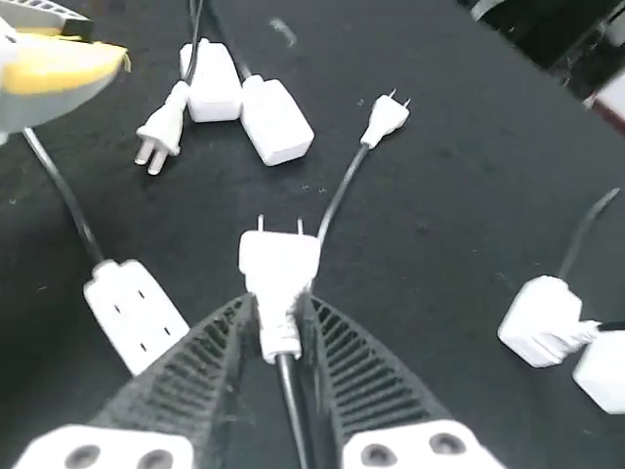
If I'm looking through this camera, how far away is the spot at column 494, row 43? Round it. about 14 inches
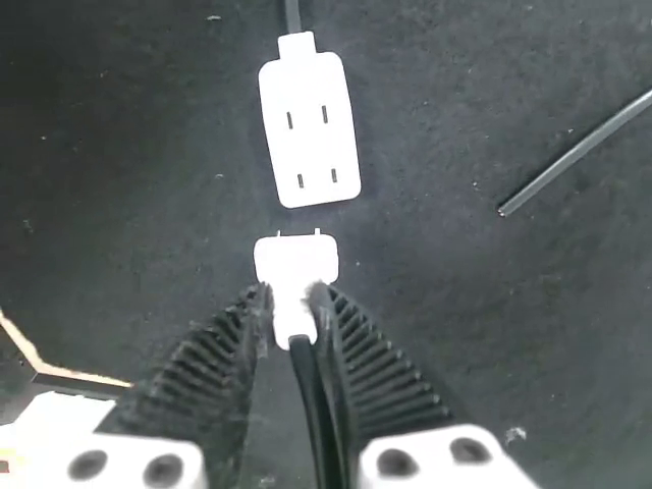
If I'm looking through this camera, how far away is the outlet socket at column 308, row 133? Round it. about 6 inches
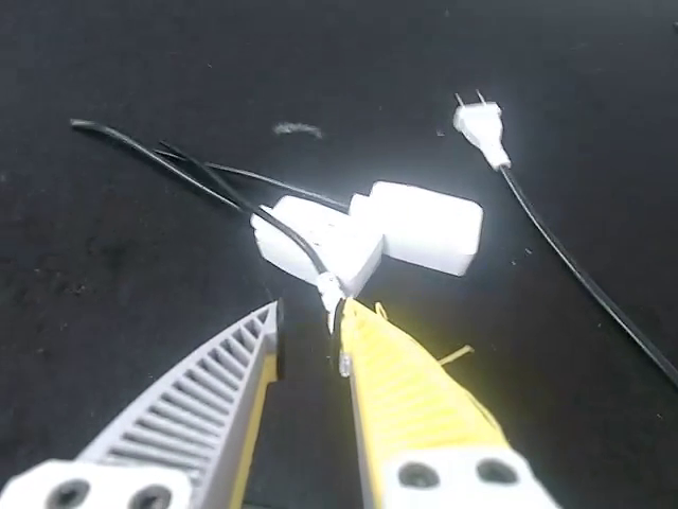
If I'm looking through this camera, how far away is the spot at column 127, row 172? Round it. about 9 inches
